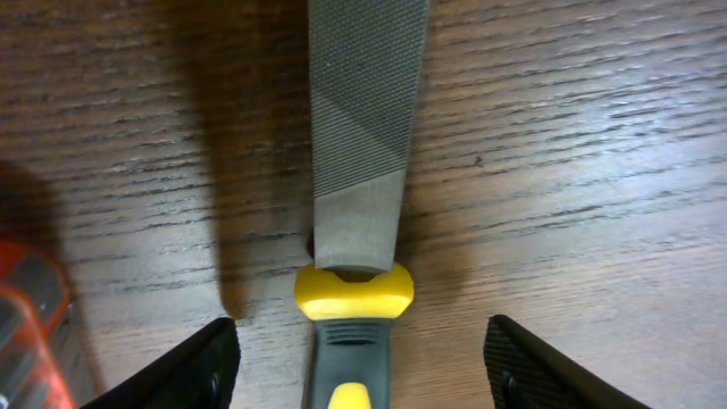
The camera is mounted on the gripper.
Q: In 3D, how far are the fingertips from the metal file at (357, 148)? Tell me briefly.
A: Right now, the metal file at (357, 148) is 2.2 in from the gripper tips.
